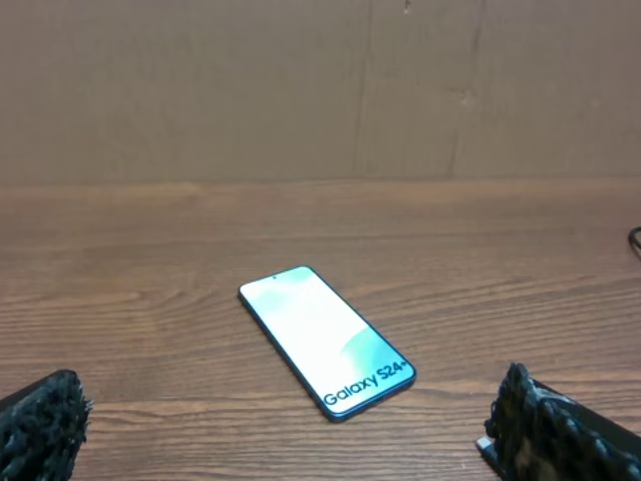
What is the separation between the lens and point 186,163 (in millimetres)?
565

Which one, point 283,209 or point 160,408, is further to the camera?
point 283,209

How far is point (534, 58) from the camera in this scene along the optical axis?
57.8cm

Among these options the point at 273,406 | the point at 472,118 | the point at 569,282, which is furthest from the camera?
the point at 472,118

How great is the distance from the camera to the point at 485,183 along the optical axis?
0.633m

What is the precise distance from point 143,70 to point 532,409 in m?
0.537

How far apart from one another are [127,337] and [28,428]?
28.4cm

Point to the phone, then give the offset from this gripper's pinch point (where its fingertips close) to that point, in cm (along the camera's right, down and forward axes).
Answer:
(326, 342), offset (1.0, 4.4, 23.8)

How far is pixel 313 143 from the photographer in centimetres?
58.2

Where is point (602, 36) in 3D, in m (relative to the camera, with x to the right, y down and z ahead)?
(0.365, -0.264, 0.579)

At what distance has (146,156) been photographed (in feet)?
1.810

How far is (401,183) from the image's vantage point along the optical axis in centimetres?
62.1

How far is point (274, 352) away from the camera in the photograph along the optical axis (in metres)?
0.331

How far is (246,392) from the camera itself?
11.69 inches

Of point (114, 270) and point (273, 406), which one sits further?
point (114, 270)

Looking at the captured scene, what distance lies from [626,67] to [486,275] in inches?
15.94

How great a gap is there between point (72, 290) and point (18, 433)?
35.5 cm

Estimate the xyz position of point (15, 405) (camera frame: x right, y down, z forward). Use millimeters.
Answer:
(-53, 28, 71)
